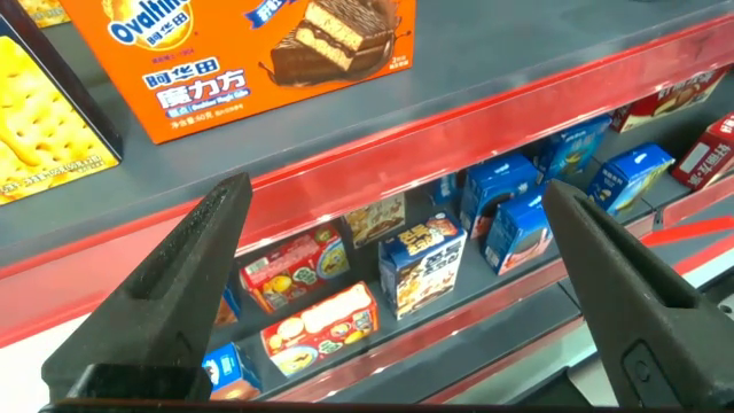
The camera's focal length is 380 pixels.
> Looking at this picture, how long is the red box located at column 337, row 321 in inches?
5.5 in
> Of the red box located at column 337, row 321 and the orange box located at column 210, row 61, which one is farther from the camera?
the red box
